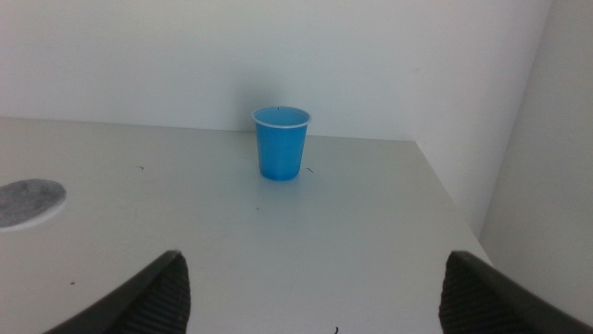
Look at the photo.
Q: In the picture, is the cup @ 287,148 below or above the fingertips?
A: above
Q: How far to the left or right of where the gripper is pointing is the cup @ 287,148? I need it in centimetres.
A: left 1.9 centimetres
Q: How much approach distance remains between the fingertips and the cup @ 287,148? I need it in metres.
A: roughly 0.372 metres
